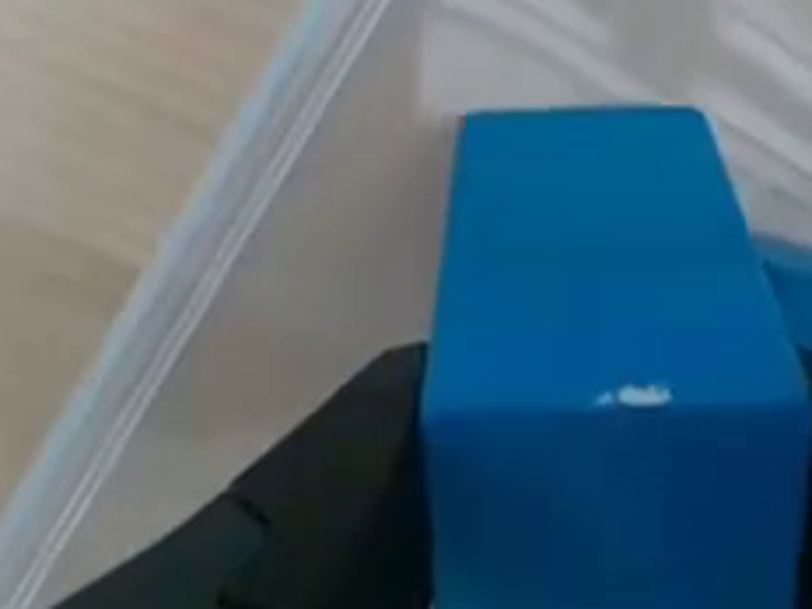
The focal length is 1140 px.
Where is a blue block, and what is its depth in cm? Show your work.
Location: (614, 421)
Edge pixels: (425, 381), (803, 381)
Span in the image = 803 - 425 = 378 px
Actual span ≈ 3.0 cm
Distance = focal length × actual span / span in the image = 1140 × 3.0 / 378 = 9.0 cm
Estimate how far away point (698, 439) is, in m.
0.088
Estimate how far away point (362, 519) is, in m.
0.074
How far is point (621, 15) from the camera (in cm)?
14.4
